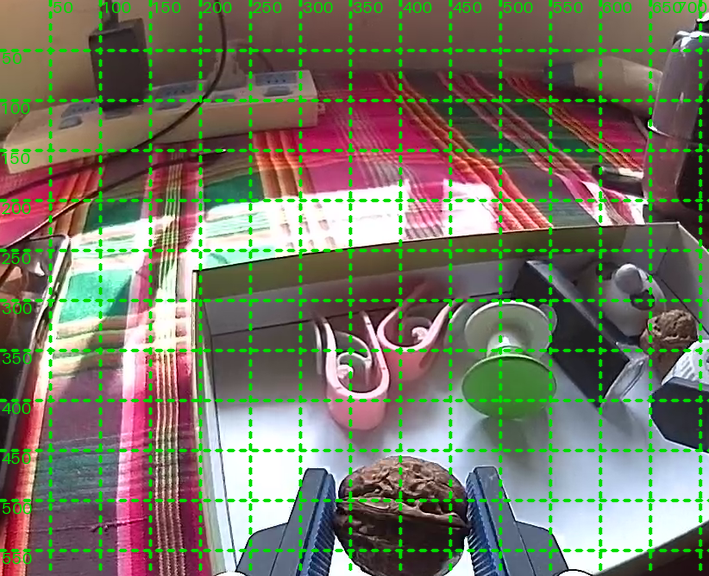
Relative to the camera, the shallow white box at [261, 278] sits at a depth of 21 centimetres.
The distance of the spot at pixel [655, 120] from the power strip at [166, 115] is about 34 centimetres.
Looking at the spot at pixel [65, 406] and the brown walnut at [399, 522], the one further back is the spot at pixel [65, 406].
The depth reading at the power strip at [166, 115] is 37 centimetres.
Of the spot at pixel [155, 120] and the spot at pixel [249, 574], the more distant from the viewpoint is the spot at pixel [155, 120].
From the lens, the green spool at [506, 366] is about 17 centimetres away.
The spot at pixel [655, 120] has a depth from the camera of 29 centimetres.
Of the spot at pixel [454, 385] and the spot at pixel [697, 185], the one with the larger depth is the spot at pixel [697, 185].
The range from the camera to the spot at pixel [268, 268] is 21 centimetres.
